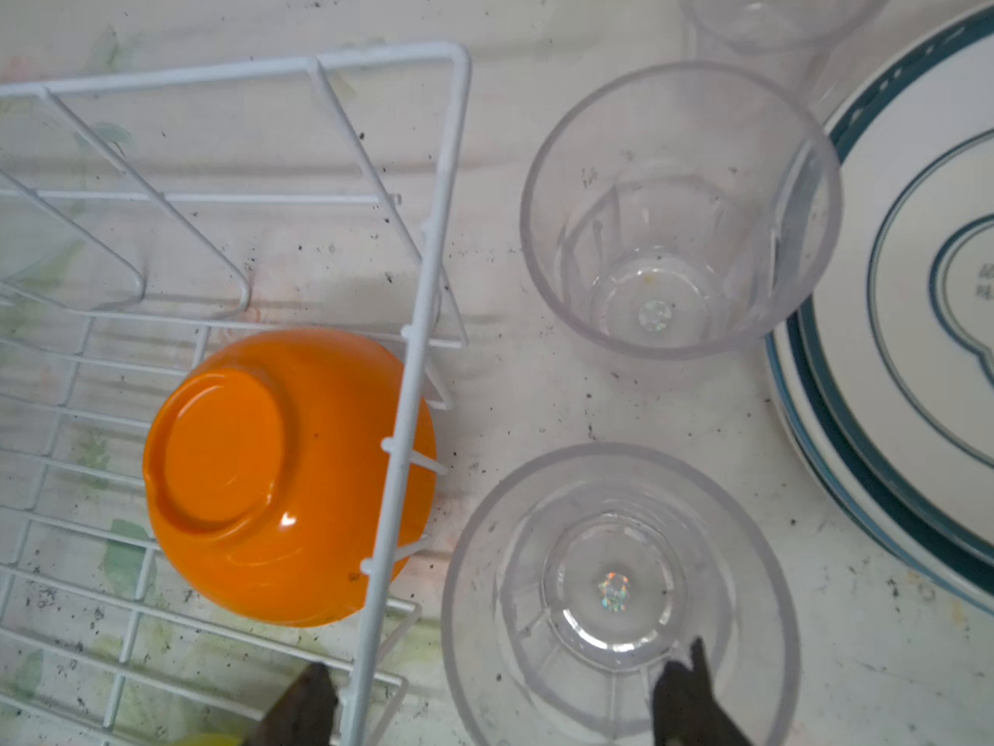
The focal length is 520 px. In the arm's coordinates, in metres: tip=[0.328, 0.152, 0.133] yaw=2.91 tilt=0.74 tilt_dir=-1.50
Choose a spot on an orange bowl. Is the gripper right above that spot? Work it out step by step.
Orange bowl: at (263, 454)
Going straight down, the gripper lands at: (566, 600)
Gap right in the picture ≈ -0.087 m
Gap up in the picture ≈ 0.049 m
Picture right, in the arm's axes = (cos(yaw), sin(yaw)) = (cos(2.91), sin(2.91)) = (-0.973, 0.230)
Picture up, in the arm's axes = (-sin(yaw), cos(yaw)) = (-0.230, -0.973)
Move = gap right × picture right + gap up × picture up = -0.087 × (-0.973, 0.230) + 0.049 × (-0.230, -0.973) = (0.073, -0.068) m
New position = tip + move = (0.328, 0.152) + (0.073, -0.068) = (0.401, 0.084) m
Length of the move = √(0.073² + (-0.068)²) = 0.100 m
Lined up (within 0.02 m)? 0.100 ≥ 0.02, so no
